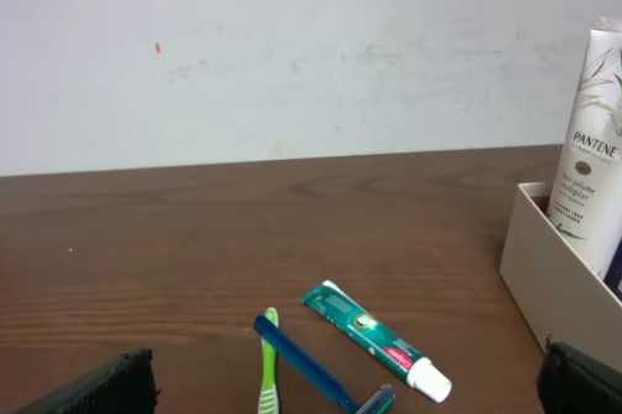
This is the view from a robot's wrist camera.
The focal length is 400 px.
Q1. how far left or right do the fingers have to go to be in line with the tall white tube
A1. right: 7 in

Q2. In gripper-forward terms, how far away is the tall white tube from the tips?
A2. 7 in

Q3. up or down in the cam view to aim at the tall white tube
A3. up

